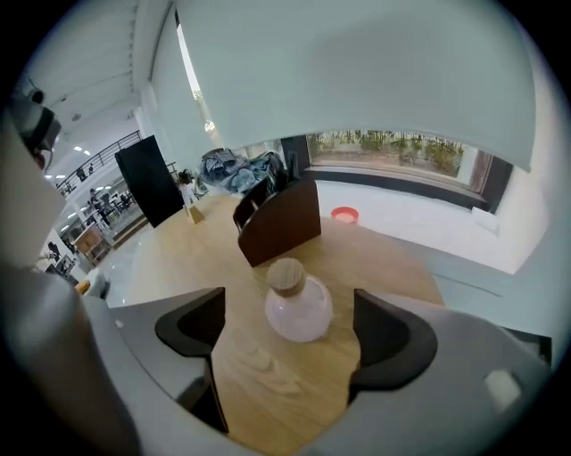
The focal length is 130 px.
Input: Tell me the distance from the camera to the point at (x=174, y=150).
A. 38.3 in
B. 62.0 in
Output: B
Input: Which of the two, the point at (x=373, y=196) or the point at (x=181, y=256), is further from the camera?
A. the point at (x=181, y=256)
B. the point at (x=373, y=196)
Output: B
Input: how much deeper in the frame is the point at (x=179, y=158) than the point at (x=357, y=307)
A. 88.8 in
B. 60.7 in
Output: B
Input: Give me the range from the camera to the point at (x=285, y=216).
A. 8.6 in
B. 3.8 in
C. 5.7 in
D. 2.5 in
Output: A
Input: What's the depth to the point at (x=203, y=145)?
A. 44.2 in
B. 10.1 in
C. 21.1 in
D. 4.8 in
Output: A
Input: How far is it from the point at (x=357, y=307) over to the point at (x=179, y=158)?
A. 101.1 in
B. 171.7 in
C. 59.5 in
D. 35.0 in
Output: A
